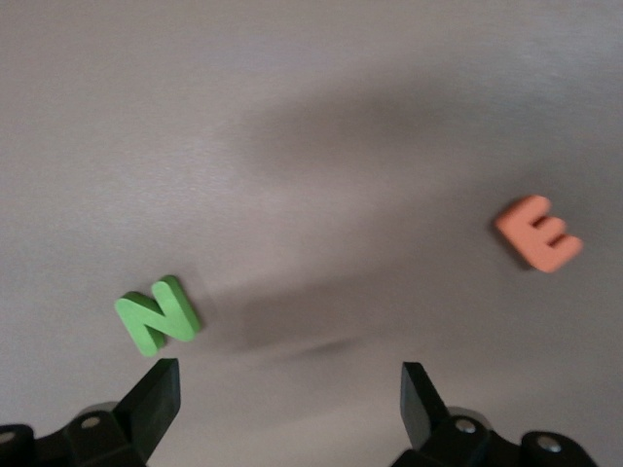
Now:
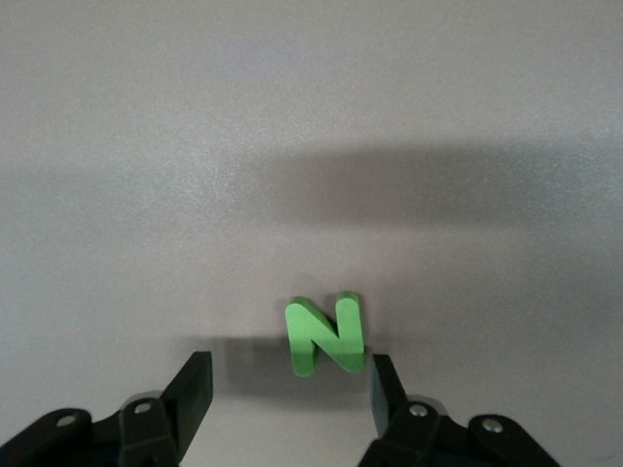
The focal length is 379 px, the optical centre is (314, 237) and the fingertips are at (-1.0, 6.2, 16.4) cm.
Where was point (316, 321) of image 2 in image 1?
[142, 308]
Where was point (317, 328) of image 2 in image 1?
[145, 313]
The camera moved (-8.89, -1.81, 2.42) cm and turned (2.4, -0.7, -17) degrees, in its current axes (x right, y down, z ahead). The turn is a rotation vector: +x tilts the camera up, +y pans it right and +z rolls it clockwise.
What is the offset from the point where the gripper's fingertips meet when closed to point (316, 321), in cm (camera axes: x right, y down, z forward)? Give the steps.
In image 1: (142, 308)
Lens distortion: small
Corrected for the turn = (142, 308) rotated by (-2.4, 0.7, 17) degrees = (131, 271)
Parallax in x = 131 - 316 = -185 px
Pixels from centre = 131 - 314 = -183 px
Depth = (focal length × move right - pixels from centre × move ahead) / parallax = (379 × (-8.89) - (-183) × 2.42) / (-185) = (-3369.31 - (-442.86)) / (-185) = -2926.45 / (-185) = 15.8 cm
Right of the camera = (x - centre x) × depth / focal length = (316 - 314) × 15.8 / 379 = 0.1 cm
Down from the camera = (y - centre y) × depth / focal length = (321 - 237) × 15.8 / 379 = 3.5 cm
From the fingertips = (right, down, depth) - fingertips = (0.1, 3.5, 15.8) - (-1.0, 6.2, 16.4) = (1.1, -2.7, -0.6) cm
Between the fingers? no
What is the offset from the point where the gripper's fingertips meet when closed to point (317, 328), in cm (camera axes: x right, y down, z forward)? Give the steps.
In image 1: (145, 313)
Lens distortion: small
Corrected for the turn = (145, 313) rotated by (-2.4, 0.7, 17) degrees = (132, 277)
Parallax in x = 132 - 317 = -185 px
Pixels from centre = 132 - 314 = -182 px
Depth = (focal length × move right - pixels from centre × move ahead) / parallax = (379 × (-8.89) - (-182) × 2.42) / (-185) = (-3369.31 - (-440.44)) / (-185) = -2928.87 / (-185) = 15.8 cm
Right of the camera = (x - centre x) × depth / focal length = (317 - 314) × 15.8 / 379 = 0.1 cm
Down from the camera = (y - centre y) × depth / focal length = (328 - 237) × 15.8 / 379 = 3.8 cm
From the fingertips = (right, down, depth) - fingertips = (0.1, 3.8, 15.8) - (-1.0, 6.2, 16.4) = (1.1, -2.4, -0.6) cm
Between the fingers? no
